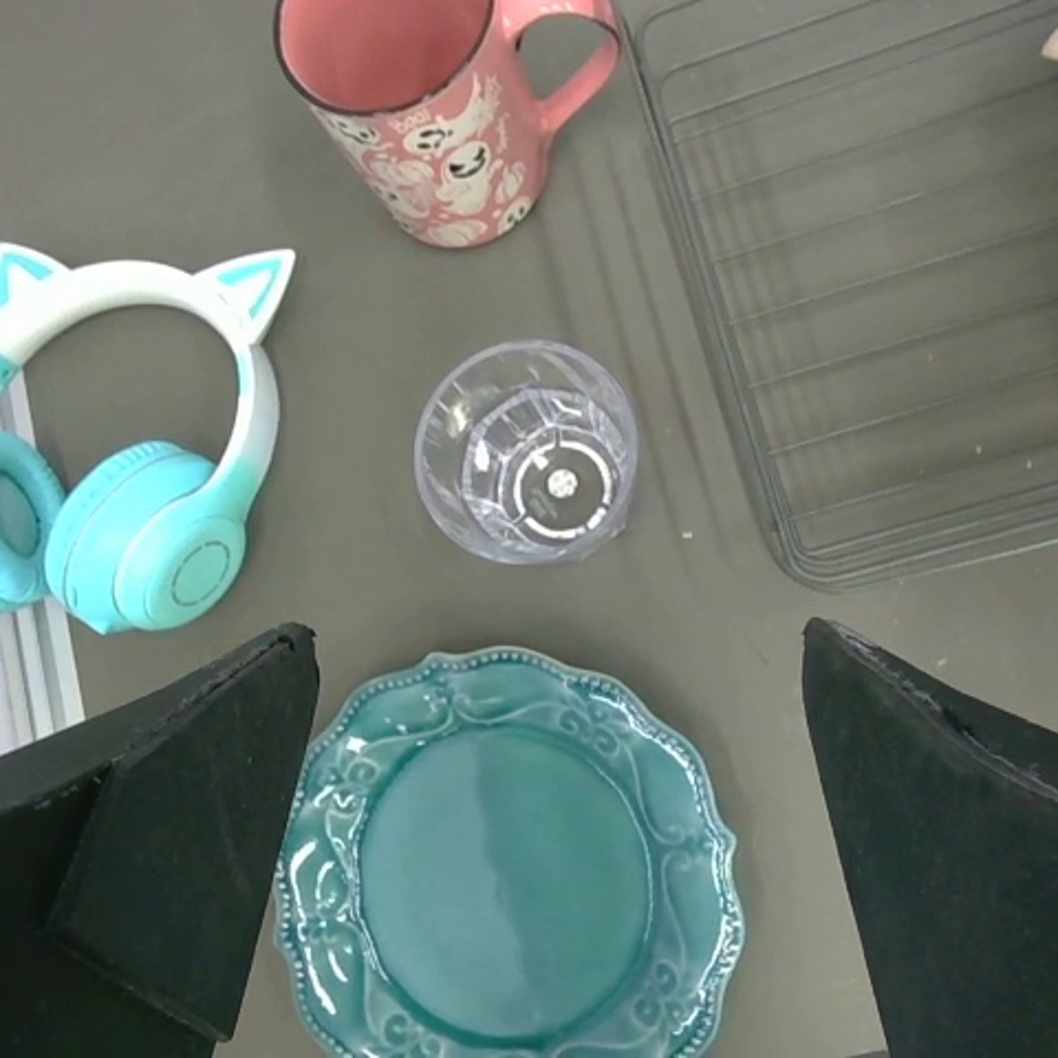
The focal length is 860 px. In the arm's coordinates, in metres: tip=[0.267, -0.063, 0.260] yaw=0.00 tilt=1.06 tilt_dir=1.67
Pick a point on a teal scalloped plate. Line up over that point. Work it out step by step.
Teal scalloped plate: pixel (505, 865)
Spot straight below the gripper: (657, 669)
Error right in the image ≈ -0.067 m
Error up in the image ≈ -0.085 m
Image right, in the arm's axes = (cos(yaw), sin(yaw)) = (cos(0.00), sin(0.00)) = (1.000, 0.000)
Image up, in the arm's axes = (-sin(yaw), cos(yaw)) = (0.000, 1.000)
Move = error right * image right + error up * image up = -0.067 * (1.000, 0.000) + (-0.085) * (0.000, 1.000) = (-0.067, -0.085) m
Target = tip + move = (0.267, -0.063) + (-0.067, -0.085) = (0.200, -0.148) m
Distance to move = sqrt((-0.067)^2 + (-0.085)^2) = 0.108 m
Lined up before the move (within 0.02 m)? 0.108 >= 0.02, so no
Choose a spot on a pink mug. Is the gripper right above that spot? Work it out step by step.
Pink mug: pixel (457, 159)
Spot straight below the gripper: (657, 669)
Error right in the image ≈ -0.070 m
Error up in the image ≈ 0.204 m
Image right, in the arm's axes = (cos(yaw), sin(yaw)) = (cos(0.00), sin(0.00)) = (1.000, 0.000)
Image up, in the arm's axes = (-sin(yaw), cos(yaw)) = (0.000, 1.000)
Move = error right * image right + error up * image up = -0.070 * (1.000, 0.000) + 0.204 * (0.000, 1.000) = (-0.070, 0.204) m
Target = tip + move = (0.267, -0.063) + (-0.070, 0.204) = (0.197, 0.141) m
Distance to move = sqrt((-0.070)^2 + 0.204^2) = 0.216 m
Lined up (within 0.02 m)? 0.216 >= 0.02, so no
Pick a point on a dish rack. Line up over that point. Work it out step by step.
Dish rack: pixel (962, 247)
Spot straight below the gripper: (657, 669)
Error right in the image ≈ 0.141 m
Error up in the image ≈ 0.186 m
Image right, in the arm's axes = (cos(yaw), sin(yaw)) = (cos(0.00), sin(0.00)) = (1.000, 0.000)
Image up, in the arm's axes = (-sin(yaw), cos(yaw)) = (0.000, 1.000)
Move = error right * image right + error up * image up = 0.141 * (1.000, 0.000) + 0.186 * (0.000, 1.000) = (0.141, 0.186) m
Target = tip + move = (0.267, -0.063) + (0.141, 0.186) = (0.408, 0.123) m
Distance to move = sqrt(0.141^2 + 0.186^2) = 0.233 m
Lined up before the move (within 0.02 m)? 0.233 >= 0.02, so no
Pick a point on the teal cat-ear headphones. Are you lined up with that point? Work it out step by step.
Teal cat-ear headphones: pixel (137, 549)
Spot straight below the gripper: (657, 669)
Error right in the image ≈ -0.213 m
Error up in the image ≈ 0.049 m
Image right, in the arm's axes = (cos(yaw), sin(yaw)) = (cos(0.00), sin(0.00)) = (1.000, 0.000)
Image up, in the arm's axes = (-sin(yaw), cos(yaw)) = (0.000, 1.000)
Move = error right * image right + error up * image up = -0.213 * (1.000, 0.000) + 0.049 * (0.000, 1.000) = (-0.213, 0.049) m
Target = tip + move = (0.267, -0.063) + (-0.213, 0.049) = (0.054, -0.014) m
Distance to move = sqrt((-0.213)^2 + 0.049^2) = 0.219 m
Lined up (within 0.02 m)? 0.219 >= 0.02, so no
